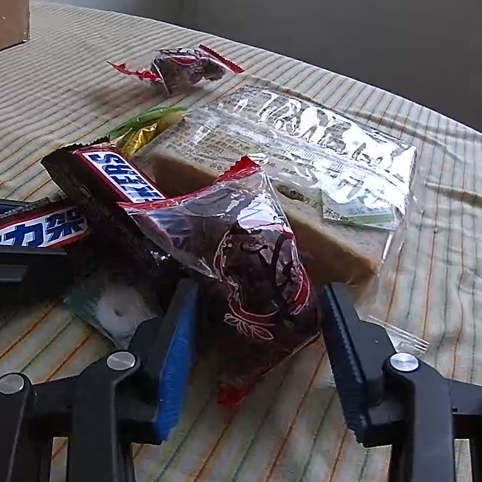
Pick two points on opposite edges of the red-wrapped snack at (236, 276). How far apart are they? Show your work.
Actual size ~ 5.8 cm
Edge pixels: (194, 191), (279, 361)
Apparent size = sqrt((279 - 194)**2 + (361 - 191)**2) = 190 px
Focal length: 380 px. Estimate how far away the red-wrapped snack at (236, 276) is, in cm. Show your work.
Depth = focal length * actual size / apparent size = 380 * 5.8 / 190 = 11.6 cm
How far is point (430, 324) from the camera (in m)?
0.14
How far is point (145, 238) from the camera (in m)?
0.11
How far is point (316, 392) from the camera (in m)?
0.11
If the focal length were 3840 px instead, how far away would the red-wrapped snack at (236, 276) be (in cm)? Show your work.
Depth = focal length * actual size / apparent size = 3840 * 5.8 / 190 = 117.2 cm
